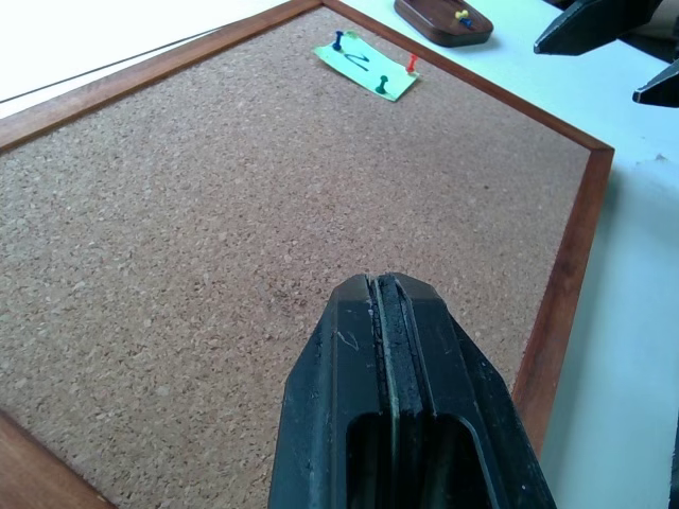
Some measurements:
Query: So how far away from us is the point at x=566, y=352 in this picture?
Result: 8.4 inches, roughly.
Query: farther from camera: the point at x=448, y=117 or the point at x=152, y=251?
Result: That's the point at x=448, y=117.
Query: Is the point at x=205, y=292 nearer to the camera than the point at x=277, y=121, or the other way round?
Result: I'd say the point at x=205, y=292.
